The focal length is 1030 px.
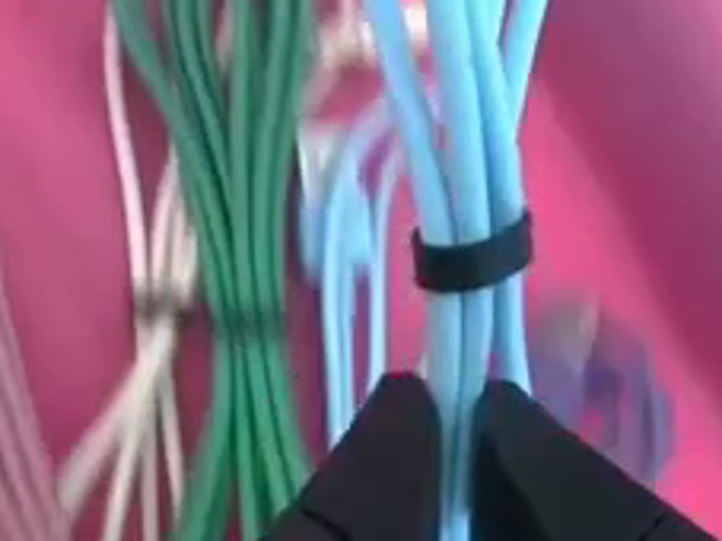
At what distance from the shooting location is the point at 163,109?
196 mm

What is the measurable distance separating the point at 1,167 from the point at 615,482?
0.496 ft

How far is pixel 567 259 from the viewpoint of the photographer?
8.93 inches

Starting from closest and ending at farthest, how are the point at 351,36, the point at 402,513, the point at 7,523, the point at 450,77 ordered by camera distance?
the point at 402,513, the point at 450,77, the point at 7,523, the point at 351,36

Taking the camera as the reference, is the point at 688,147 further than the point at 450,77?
Yes

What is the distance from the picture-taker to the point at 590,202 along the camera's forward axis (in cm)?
22.8

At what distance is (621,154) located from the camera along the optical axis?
22.2cm

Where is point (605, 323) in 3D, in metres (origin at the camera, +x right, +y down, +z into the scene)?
(0.053, 0.011, 0.224)

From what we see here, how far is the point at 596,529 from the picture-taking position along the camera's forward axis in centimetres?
7.2

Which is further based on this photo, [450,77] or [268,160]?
[268,160]

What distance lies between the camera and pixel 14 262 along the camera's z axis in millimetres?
198

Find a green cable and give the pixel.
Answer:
[233,144]

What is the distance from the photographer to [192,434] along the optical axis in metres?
0.201

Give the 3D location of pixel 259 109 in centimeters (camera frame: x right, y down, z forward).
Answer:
(-1.9, -3.0, 19.6)

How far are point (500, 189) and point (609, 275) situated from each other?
0.128 metres

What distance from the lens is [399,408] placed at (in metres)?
0.097

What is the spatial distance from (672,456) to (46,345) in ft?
0.442

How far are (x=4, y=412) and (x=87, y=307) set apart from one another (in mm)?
25
